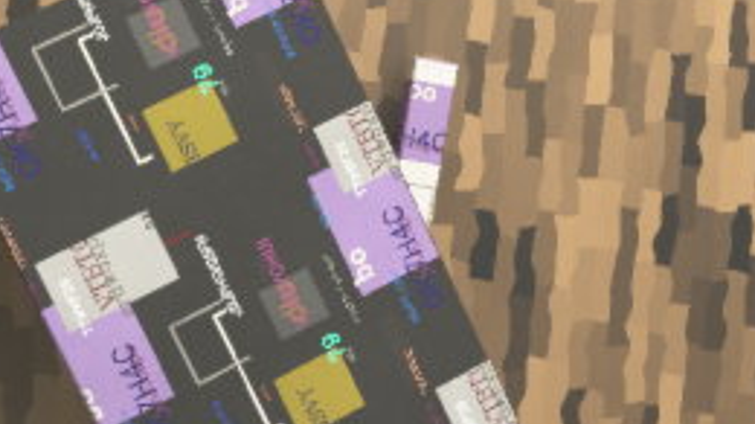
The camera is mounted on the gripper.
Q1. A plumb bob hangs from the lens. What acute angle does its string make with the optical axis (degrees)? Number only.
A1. 15

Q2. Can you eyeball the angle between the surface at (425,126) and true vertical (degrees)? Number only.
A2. 90

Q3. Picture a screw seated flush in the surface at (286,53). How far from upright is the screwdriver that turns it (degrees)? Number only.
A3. 0

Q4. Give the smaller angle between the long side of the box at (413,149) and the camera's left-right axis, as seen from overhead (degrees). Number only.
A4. 80

